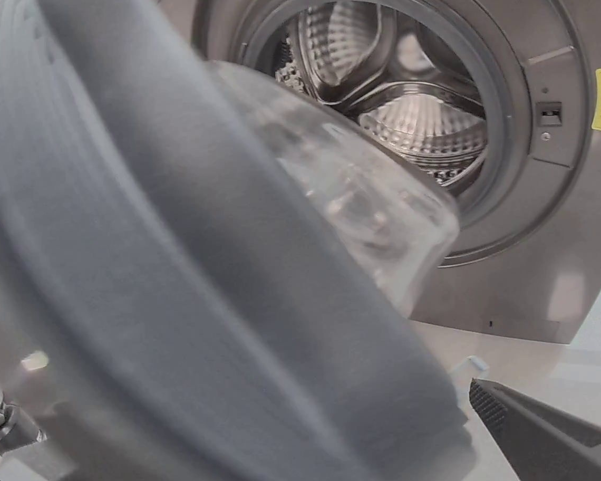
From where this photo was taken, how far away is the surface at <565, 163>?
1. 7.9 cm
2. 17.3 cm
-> 2
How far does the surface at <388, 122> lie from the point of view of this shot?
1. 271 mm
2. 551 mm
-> 2
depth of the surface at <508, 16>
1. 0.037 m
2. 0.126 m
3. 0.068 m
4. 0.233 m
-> 2
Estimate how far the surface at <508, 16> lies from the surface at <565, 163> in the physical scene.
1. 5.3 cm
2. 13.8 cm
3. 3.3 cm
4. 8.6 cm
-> 2
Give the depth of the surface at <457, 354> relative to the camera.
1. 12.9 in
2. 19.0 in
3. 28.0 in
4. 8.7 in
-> 2
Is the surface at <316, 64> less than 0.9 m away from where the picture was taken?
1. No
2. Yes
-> 2
